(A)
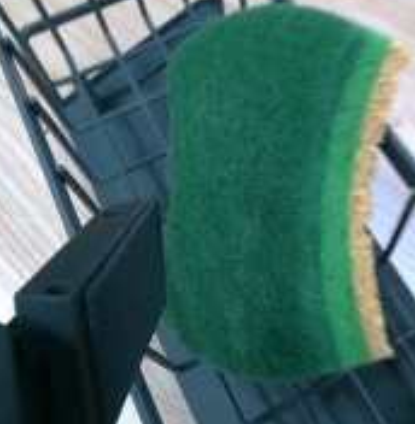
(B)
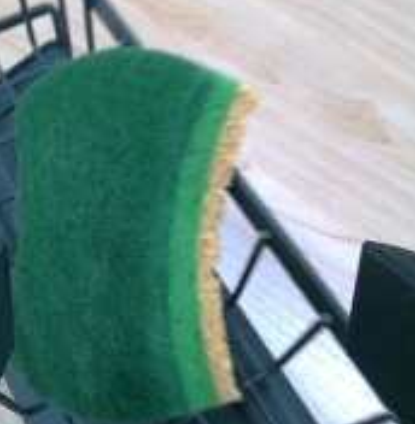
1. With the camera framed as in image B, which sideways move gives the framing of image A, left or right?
left
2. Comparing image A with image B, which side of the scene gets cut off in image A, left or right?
right
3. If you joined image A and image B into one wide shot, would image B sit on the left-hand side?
no
